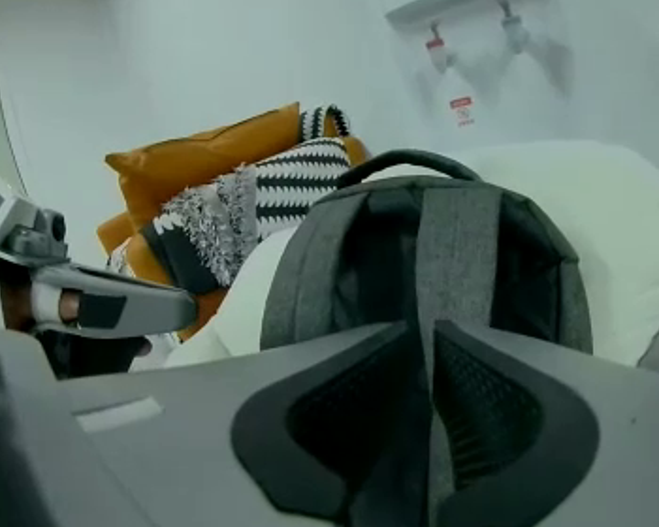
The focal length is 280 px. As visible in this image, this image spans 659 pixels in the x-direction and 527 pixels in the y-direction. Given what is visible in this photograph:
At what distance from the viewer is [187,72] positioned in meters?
1.303

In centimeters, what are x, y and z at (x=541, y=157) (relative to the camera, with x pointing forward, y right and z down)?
(22.6, 21.8, -10.4)

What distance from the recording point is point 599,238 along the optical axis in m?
0.174

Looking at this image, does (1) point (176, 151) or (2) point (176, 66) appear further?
(2) point (176, 66)

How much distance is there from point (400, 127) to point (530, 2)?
1.821 ft

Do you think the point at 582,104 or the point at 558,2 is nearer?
the point at 558,2

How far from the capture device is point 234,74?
42.04 inches

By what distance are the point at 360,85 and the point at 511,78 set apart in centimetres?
55.9

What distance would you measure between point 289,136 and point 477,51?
611mm

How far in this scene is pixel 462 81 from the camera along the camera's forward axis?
12.65 inches

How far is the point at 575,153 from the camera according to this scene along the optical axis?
202 millimetres

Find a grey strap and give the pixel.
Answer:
(456,258)

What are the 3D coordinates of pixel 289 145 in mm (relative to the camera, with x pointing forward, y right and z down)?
(803, -130, -331)

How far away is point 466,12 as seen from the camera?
24.3 cm

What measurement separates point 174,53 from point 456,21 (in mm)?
1685

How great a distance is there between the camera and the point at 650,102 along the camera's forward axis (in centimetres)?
27.2

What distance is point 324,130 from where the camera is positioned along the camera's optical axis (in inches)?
33.08
